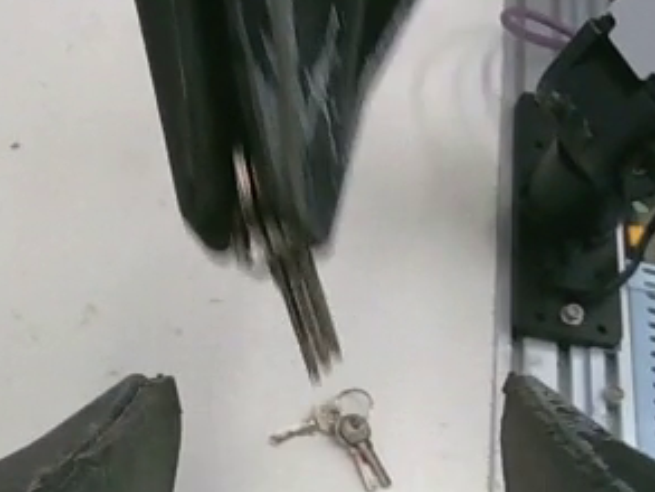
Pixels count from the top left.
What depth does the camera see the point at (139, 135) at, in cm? approximately 56.6 centimeters
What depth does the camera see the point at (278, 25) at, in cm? approximately 11.3 centimeters
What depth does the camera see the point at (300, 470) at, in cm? approximately 46.3 centimeters
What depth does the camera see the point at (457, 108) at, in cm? approximately 62.9 centimeters
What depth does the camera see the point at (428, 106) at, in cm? approximately 62.6 centimeters
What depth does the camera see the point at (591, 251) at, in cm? approximately 56.0 centimeters
